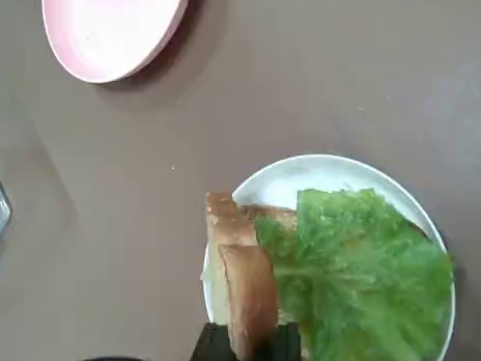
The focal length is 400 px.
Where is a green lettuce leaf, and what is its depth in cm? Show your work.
Position in the image: (364, 281)
Edges: (295, 318), (440, 250)
Size in the image = √((440 - 295)² + (318 - 250)²) = 160 px
Actual size ≈ 9.6 cm
Depth = focal length · actual size / size in the image = 400 · 9.6 / 160 = 24.0 cm
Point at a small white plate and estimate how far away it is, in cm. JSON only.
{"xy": [277, 183], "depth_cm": 29.7}
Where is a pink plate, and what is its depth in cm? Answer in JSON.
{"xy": [111, 16], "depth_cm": 39.2}
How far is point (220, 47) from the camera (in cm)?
33.5
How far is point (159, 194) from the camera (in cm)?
37.0
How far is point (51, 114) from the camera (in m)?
0.450
